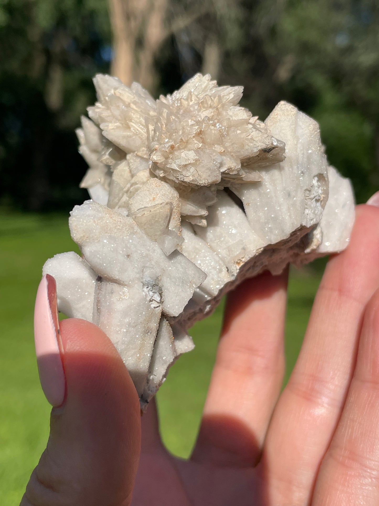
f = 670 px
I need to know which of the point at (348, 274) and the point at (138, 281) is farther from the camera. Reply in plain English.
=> Probably the point at (348, 274).
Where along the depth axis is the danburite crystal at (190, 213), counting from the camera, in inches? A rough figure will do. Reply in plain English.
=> Its depth is about 7 inches.
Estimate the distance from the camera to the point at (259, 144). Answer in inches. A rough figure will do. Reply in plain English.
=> Estimated at 7 inches.
